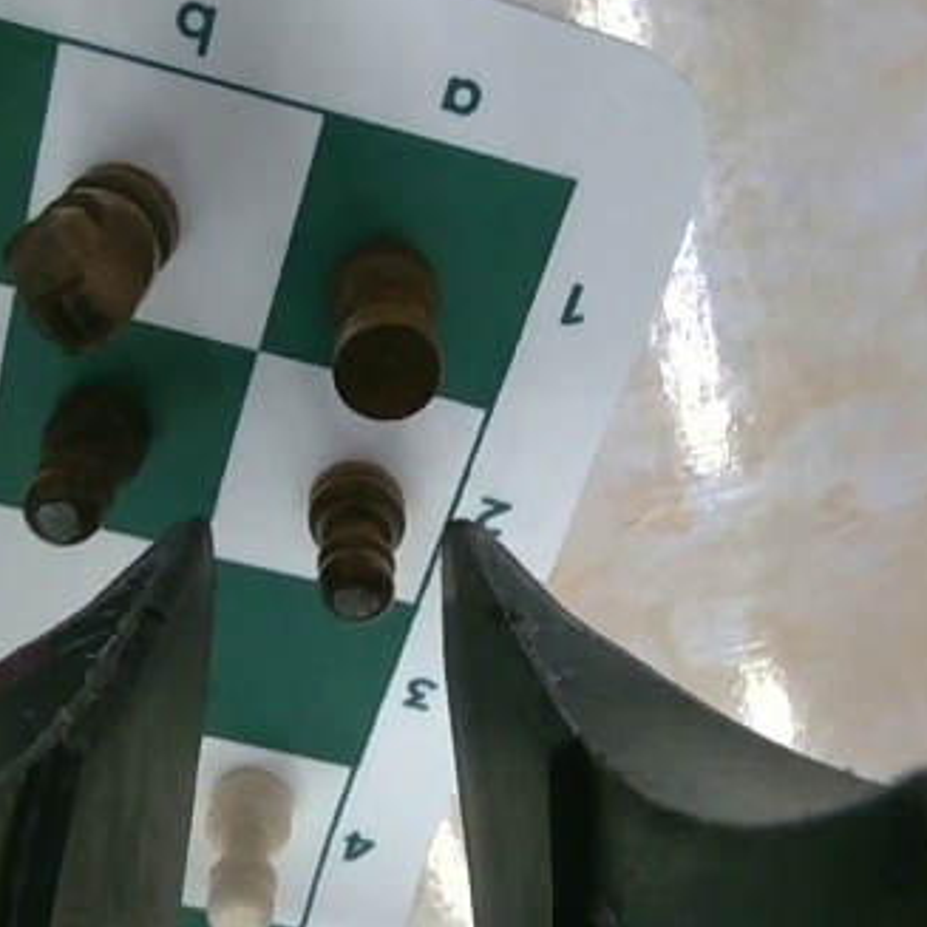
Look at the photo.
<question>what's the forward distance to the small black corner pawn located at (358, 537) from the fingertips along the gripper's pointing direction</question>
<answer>around 0.007 metres</answer>
